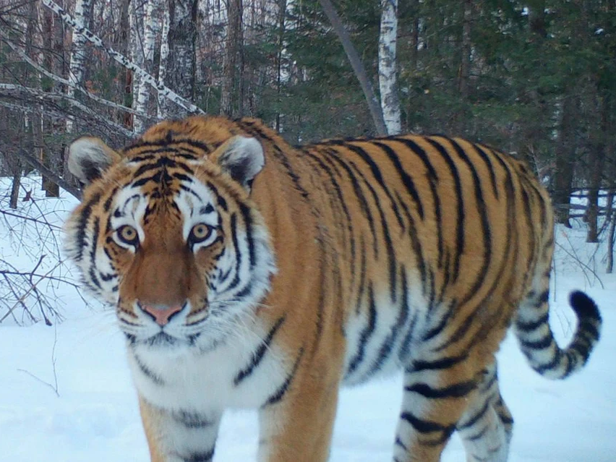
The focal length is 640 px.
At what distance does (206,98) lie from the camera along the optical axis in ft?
43.8

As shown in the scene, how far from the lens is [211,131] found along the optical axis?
2373 millimetres

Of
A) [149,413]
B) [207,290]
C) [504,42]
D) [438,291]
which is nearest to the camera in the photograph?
[207,290]

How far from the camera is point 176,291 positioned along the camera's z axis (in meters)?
1.84

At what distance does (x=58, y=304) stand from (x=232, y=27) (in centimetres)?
853

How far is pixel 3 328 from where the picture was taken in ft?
18.7

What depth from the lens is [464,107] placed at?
34.5 feet

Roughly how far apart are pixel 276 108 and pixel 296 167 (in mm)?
11281

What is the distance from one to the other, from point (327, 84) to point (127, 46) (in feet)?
26.5

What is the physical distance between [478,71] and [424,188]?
1052 cm

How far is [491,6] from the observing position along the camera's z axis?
10610 mm

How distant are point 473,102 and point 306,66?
3714 millimetres

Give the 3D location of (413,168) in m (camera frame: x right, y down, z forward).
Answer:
(0.50, -0.29, 3.03)

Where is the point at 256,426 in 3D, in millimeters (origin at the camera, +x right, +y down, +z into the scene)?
(-312, 1181, 3876)

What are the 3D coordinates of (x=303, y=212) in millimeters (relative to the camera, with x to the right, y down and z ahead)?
(-17, -66, 2356)

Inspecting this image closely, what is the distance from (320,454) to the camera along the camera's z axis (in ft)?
7.50

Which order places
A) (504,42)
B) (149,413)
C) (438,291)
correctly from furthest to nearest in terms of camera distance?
(504,42), (438,291), (149,413)

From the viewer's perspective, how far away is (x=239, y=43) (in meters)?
14.6

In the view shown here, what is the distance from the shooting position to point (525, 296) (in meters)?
3.27

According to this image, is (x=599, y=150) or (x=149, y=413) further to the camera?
(x=599, y=150)

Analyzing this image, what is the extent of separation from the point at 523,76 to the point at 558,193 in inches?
80.1

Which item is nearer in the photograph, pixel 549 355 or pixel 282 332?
pixel 282 332

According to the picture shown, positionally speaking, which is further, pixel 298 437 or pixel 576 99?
pixel 576 99
